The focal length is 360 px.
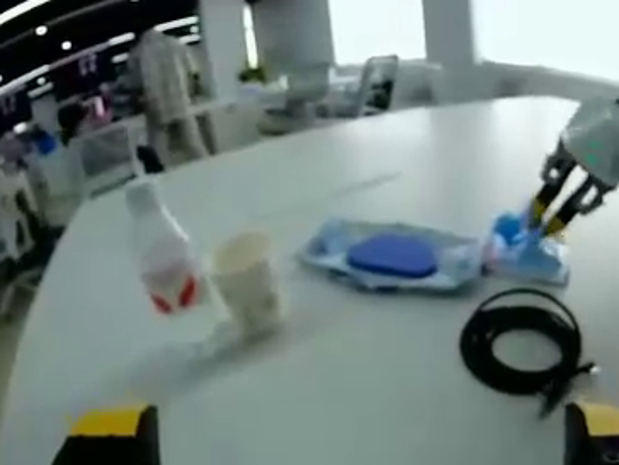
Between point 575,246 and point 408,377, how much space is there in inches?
12.19

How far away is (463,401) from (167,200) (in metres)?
0.739

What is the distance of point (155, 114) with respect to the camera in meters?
2.481

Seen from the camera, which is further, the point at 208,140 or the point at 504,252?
the point at 208,140

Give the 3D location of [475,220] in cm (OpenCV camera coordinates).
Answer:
(24.0, -2.0, 48.7)

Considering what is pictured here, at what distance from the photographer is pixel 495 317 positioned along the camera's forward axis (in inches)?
11.71

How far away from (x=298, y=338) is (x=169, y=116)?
262.7cm

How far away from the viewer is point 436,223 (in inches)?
19.48

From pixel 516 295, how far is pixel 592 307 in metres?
0.089

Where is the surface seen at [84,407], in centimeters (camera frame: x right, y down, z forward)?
(-23.4, 16.6, 27.9)

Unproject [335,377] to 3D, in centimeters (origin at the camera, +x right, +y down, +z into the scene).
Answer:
(2.0, 12.1, 28.5)

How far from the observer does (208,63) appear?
205.95 inches

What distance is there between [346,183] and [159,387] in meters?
0.510

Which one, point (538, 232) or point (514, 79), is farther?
point (514, 79)

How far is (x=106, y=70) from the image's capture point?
2.540 meters

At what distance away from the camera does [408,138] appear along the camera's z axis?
37.06 inches

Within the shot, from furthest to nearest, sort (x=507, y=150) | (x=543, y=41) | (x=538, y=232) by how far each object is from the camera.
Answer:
(x=543, y=41)
(x=507, y=150)
(x=538, y=232)

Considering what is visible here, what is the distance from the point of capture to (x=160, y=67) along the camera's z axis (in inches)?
92.55

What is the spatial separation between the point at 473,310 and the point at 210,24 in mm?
6016

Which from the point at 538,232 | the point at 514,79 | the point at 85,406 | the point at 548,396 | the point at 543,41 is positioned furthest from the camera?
the point at 514,79

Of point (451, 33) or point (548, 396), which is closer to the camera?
point (548, 396)

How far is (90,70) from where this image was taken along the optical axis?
2.472 meters

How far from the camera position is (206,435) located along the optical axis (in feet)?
0.811
